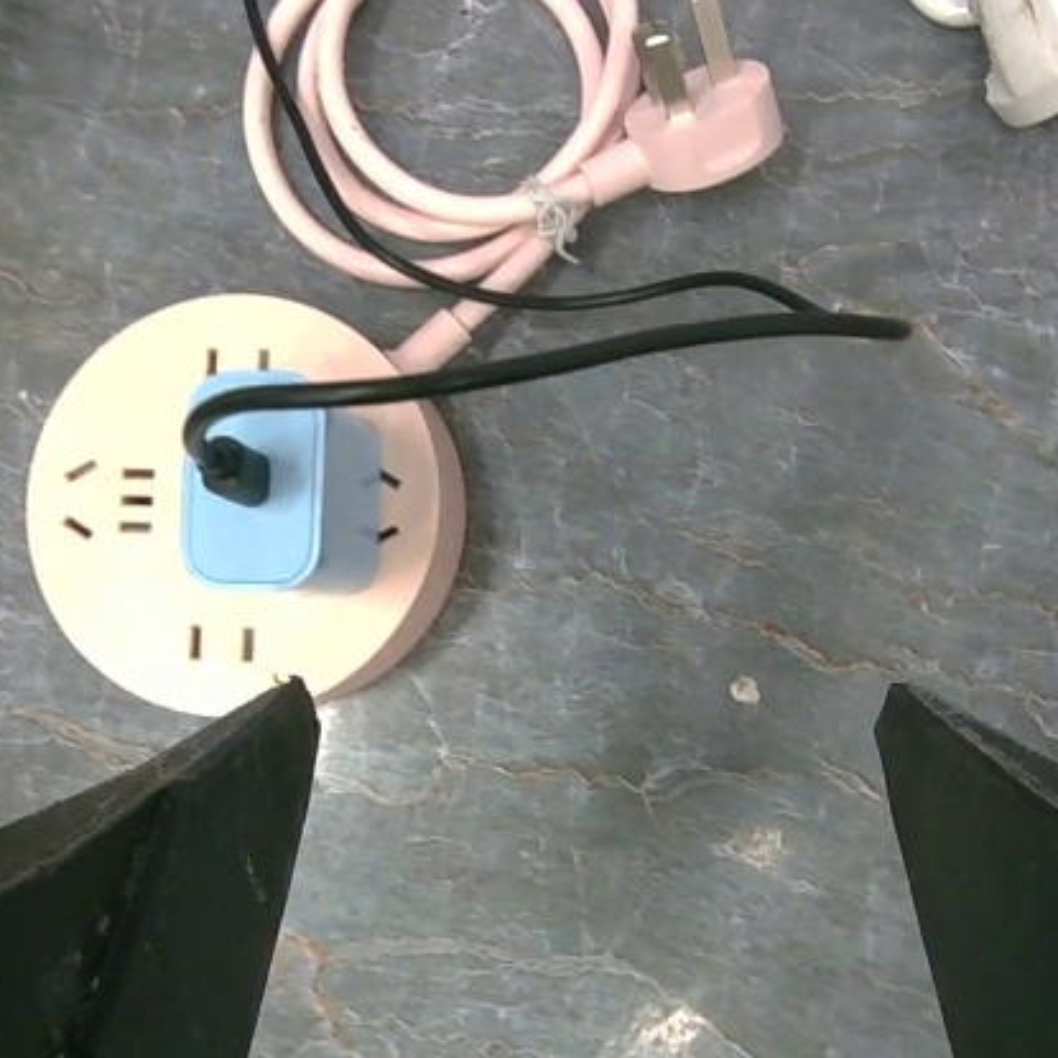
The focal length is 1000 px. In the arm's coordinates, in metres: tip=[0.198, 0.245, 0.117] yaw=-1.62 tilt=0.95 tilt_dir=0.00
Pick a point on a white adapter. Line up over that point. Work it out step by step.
White adapter: at (1054, 21)
Going straight down, the gripper lands at: (629, 688)
Error right in the image ≈ 0.099 m
Error up in the image ≈ 0.151 m
Image right, in the arm's axes = (cos(yaw), sin(yaw)) = (cos(-1.62), sin(-1.62)) = (-0.049, -0.999)
Image up, in the arm's axes = (-sin(yaw), cos(yaw)) = (0.999, -0.049)
Move = error right * image right + error up * image up = 0.099 * (-0.049, -0.999) + 0.151 * (0.999, -0.049) = (0.146, -0.106) m
Target = tip + move = (0.198, 0.245) + (0.146, -0.106) = (0.344, 0.139) m
Distance to move = sqrt(0.146^2 + (-0.106)^2) = 0.180 m
Lined up already (within 0.02 m)? 0.180 >= 0.02, so no
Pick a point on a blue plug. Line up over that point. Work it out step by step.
Blue plug: at (312, 536)
Going straight down, the gripper lands at: (629, 688)
Error right in the image ≈ -0.057 m
Error up in the image ≈ 0.030 m
Image right, in the arm's axes = (cos(yaw), sin(yaw)) = (cos(-1.62), sin(-1.62)) = (-0.049, -0.999)
Image up, in the arm's axes = (-sin(yaw), cos(yaw)) = (0.999, -0.049)
Move = error right * image right + error up * image up = -0.057 * (-0.049, -0.999) + 0.030 * (0.999, -0.049) = (0.033, 0.055) m
Target = tip + move = (0.198, 0.245) + (0.033, 0.055) = (0.231, 0.300) m
Distance to move = sqrt(0.033^2 + 0.055^2) = 0.064 m
Lined up already (within 0.02 m)? 0.064 >= 0.02, so no
